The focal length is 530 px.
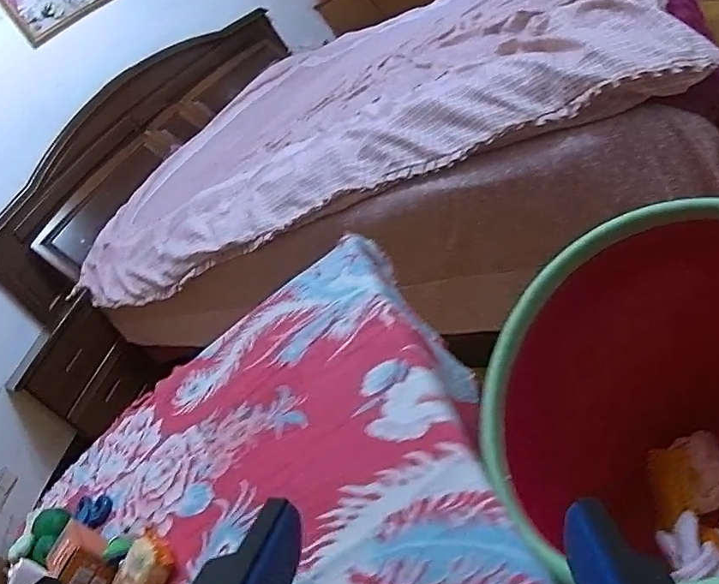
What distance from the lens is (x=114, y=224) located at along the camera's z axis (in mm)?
1925

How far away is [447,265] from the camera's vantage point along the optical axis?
0.822 metres

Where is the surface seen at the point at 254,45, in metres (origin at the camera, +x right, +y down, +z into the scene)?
(-0.641, -1.441, 2.789)

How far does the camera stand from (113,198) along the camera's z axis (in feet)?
6.892

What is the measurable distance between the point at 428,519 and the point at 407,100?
0.789m

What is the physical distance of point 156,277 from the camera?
55.83 inches

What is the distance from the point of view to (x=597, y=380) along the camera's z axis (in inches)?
13.67

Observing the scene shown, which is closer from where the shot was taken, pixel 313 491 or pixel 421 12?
pixel 313 491

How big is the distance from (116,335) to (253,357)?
5.291 ft

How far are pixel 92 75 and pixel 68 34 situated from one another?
0.891 feet

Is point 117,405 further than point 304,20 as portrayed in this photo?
No

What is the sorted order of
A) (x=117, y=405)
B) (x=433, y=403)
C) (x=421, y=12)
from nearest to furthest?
(x=433, y=403) < (x=117, y=405) < (x=421, y=12)

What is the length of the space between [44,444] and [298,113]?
1627 millimetres

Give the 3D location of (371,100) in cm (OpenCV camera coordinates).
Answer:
(1.7, -43.4, 113.7)

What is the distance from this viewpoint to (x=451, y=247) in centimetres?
79.5

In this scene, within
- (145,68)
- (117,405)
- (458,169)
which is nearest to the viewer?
(458,169)

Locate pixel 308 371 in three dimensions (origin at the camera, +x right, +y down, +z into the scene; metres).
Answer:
(-0.036, 0.055, 0.364)

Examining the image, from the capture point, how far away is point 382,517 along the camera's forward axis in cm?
23.1

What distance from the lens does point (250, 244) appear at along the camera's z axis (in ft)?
3.475

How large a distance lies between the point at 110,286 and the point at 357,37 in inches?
61.67

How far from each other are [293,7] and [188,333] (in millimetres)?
2525

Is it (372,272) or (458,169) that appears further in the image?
(458,169)

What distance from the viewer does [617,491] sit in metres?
0.374
